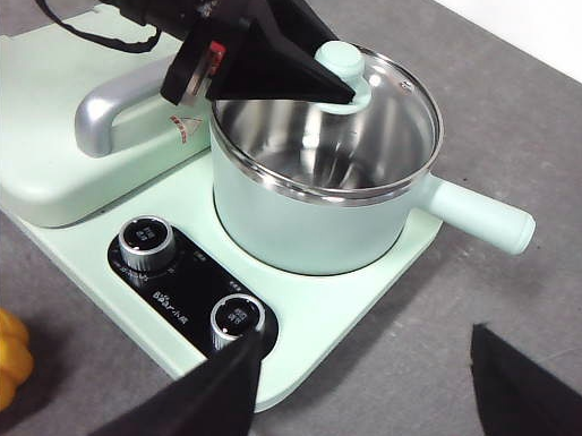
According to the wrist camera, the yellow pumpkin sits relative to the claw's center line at 11.6 centimetres down.
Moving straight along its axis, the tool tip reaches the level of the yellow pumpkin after 15.3 centimetres.
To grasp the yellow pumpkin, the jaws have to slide left.
